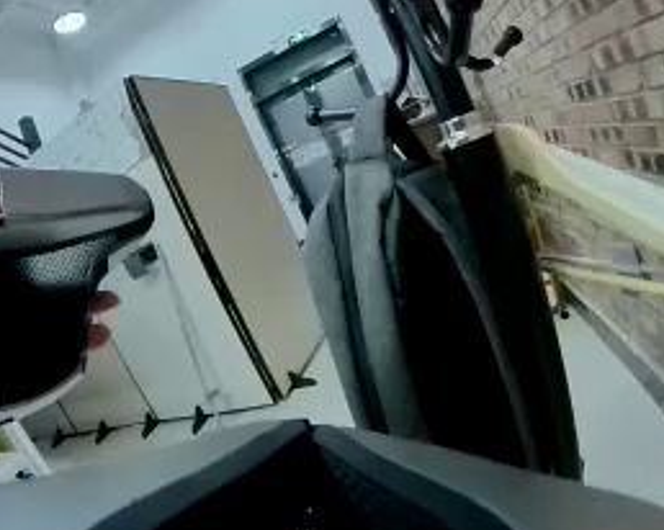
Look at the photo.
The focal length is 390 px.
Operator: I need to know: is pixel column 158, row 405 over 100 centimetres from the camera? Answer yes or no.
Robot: yes
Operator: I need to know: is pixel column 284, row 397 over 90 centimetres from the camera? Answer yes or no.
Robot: yes
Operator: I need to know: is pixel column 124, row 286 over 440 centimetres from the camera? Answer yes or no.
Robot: no
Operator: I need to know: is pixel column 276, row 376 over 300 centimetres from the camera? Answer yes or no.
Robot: no
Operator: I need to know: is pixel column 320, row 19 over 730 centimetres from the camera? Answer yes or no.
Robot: no
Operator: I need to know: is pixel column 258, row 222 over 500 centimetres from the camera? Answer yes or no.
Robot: no
